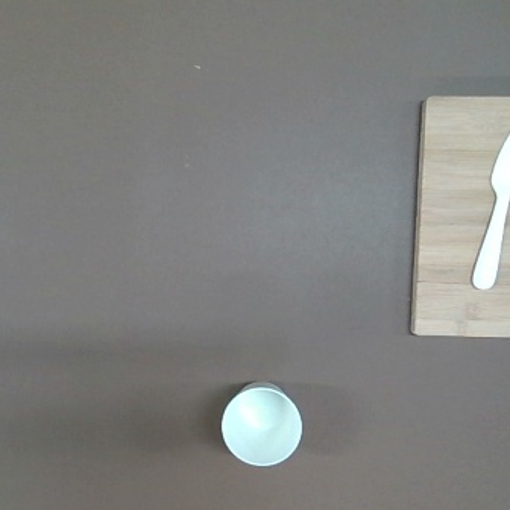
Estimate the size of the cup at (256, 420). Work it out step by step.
Actual size: about 8.6 cm
Endpoints: (233, 397), (290, 454)
Apparent size = sqrt((290 - 233)^2 + (454 - 397)^2) = 81 px
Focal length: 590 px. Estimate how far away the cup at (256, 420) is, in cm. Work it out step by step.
Depth = focal length * actual size / apparent size = 590 * 8.6 / 81 = 62.6 cm
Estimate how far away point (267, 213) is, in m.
0.613
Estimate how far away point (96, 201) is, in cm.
61.8
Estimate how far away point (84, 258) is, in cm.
62.7
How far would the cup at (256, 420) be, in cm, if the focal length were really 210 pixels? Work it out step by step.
Depth = focal length * actual size / apparent size = 210 * 8.6 / 81 = 22.3 cm
